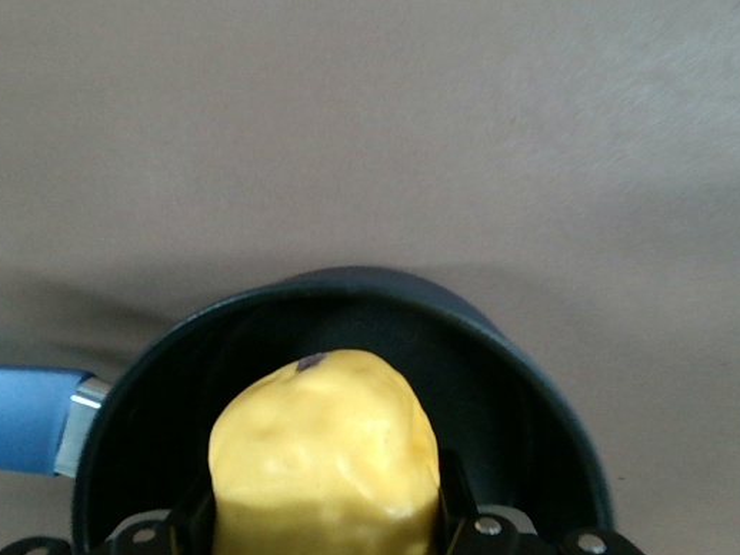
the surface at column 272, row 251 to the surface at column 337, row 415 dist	12.8 cm
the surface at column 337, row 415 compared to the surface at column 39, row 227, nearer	the surface at column 337, row 415
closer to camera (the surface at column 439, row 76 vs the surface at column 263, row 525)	the surface at column 263, row 525
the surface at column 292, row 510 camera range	11.8 cm
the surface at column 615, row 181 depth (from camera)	22.5 cm
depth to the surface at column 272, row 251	24.1 cm
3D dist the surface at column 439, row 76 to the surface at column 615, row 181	8.4 cm
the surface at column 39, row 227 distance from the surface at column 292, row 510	20.1 cm
